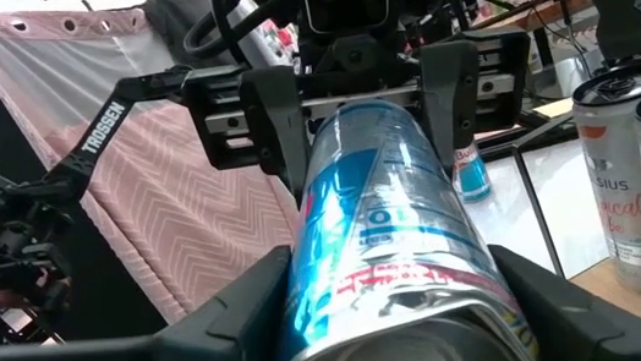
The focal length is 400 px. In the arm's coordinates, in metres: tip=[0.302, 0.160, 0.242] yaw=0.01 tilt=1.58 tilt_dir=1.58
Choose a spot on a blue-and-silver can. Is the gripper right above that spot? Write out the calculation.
Blue-and-silver can: pixel (409, 349)
Spot straight below the gripper: (392, 269)
Error right in the image ≈ 0.002 m
Error up in the image ≈ -0.041 m
Image right, in the arm's axes = (cos(yaw), sin(yaw)) = (cos(0.01), sin(0.01)) = (1.000, 0.010)
Image up, in the arm's axes = (-sin(yaw), cos(yaw)) = (-0.010, 1.000)
Move = error right × image right + error up × image up = 0.002 × (1.000, 0.010) + (-0.041) × (-0.010, 1.000) = (0.002, -0.041) m
Goal = tip + move = (0.302, 0.160) + (0.002, -0.041) = (0.304, 0.119) m
Length of the move = √(0.002² + (-0.041)²) = 0.041 m
Lined up (within 0.02 m)? 0.041 ≥ 0.02, so no
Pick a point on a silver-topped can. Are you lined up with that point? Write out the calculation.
Silver-topped can: pixel (607, 97)
Spot straight below the gripper: (392, 269)
Error right in the image ≈ 0.145 m
Error up in the image ≈ 0.155 m
Image right, in the arm's axes = (cos(yaw), sin(yaw)) = (cos(0.01), sin(0.01)) = (1.000, 0.010)
Image up, in the arm's axes = (-sin(yaw), cos(yaw)) = (-0.010, 1.000)
Move = error right × image right + error up × image up = 0.145 × (1.000, 0.010) + 0.155 × (-0.010, 1.000) = (0.143, 0.156) m
Goal = tip + move = (0.302, 0.160) + (0.143, 0.156) = (0.445, 0.316) m
Length of the move = √(0.143² + 0.156²) = 0.212 m
Lined up (within 0.02 m)? 0.212 ≥ 0.02, so no
